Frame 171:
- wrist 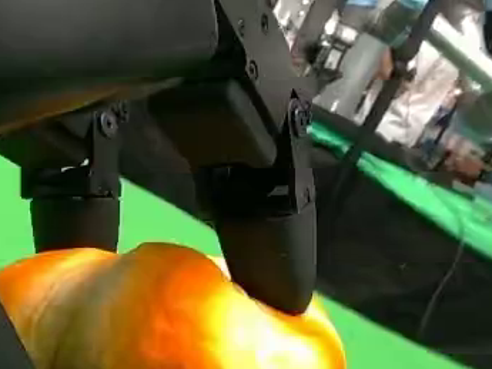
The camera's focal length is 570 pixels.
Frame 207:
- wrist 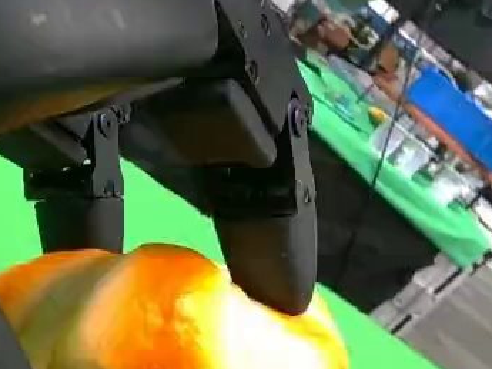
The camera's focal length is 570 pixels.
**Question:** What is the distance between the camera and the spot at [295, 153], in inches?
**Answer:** 5.2

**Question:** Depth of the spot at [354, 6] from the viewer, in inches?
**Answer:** 63.1

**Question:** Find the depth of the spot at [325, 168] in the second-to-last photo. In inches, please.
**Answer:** 38.4

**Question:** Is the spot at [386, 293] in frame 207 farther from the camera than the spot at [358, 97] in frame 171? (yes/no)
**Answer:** No.

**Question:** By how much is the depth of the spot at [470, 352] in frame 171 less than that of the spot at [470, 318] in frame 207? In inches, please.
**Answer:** 113.2

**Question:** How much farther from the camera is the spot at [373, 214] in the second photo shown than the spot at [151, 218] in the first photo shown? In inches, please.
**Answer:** 17.8

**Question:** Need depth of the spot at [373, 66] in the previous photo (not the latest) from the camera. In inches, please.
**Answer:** 71.4

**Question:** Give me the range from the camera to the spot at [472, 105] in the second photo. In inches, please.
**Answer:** 40.6

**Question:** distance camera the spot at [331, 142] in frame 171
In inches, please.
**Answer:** 40.1

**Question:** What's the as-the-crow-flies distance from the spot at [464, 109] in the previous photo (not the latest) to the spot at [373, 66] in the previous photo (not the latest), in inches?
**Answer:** 12.7

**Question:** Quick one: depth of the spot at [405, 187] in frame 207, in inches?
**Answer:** 38.5

